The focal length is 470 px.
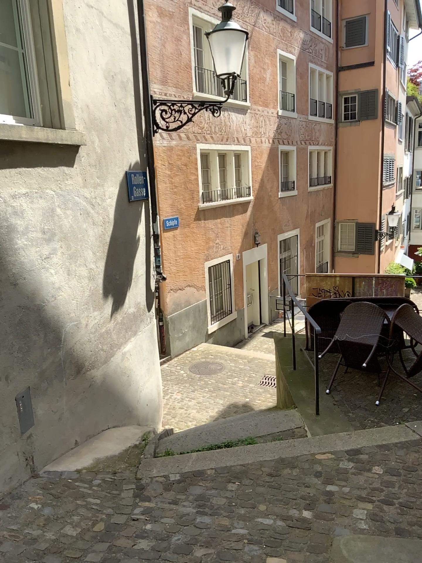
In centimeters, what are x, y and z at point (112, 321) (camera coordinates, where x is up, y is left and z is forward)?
(-40, 98, 457)

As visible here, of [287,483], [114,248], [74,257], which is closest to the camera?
[287,483]

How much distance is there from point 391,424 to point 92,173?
11.1ft

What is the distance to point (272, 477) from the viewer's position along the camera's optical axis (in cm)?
333

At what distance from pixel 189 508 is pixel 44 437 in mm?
1243

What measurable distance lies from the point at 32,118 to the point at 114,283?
170 centimetres

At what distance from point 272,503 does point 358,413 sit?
173 cm

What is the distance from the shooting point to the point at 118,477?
340 centimetres

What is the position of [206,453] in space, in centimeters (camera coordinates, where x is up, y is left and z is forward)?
(-141, 4, 382)

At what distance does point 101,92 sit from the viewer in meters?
4.21

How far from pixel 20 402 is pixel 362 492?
7.80ft

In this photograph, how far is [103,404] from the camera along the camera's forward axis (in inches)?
174

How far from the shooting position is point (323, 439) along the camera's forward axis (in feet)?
12.7

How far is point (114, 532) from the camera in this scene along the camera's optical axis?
271 cm

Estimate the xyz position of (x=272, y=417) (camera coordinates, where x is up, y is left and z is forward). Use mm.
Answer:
(-1293, -569, 4379)

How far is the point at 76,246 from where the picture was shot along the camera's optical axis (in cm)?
387

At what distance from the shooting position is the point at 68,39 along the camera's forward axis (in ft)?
12.1

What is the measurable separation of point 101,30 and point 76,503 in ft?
12.7

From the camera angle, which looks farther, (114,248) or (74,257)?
(114,248)

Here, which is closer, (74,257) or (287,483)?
(287,483)

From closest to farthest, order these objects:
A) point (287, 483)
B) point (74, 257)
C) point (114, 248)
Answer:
point (287, 483) → point (74, 257) → point (114, 248)

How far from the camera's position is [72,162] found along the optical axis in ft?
12.0
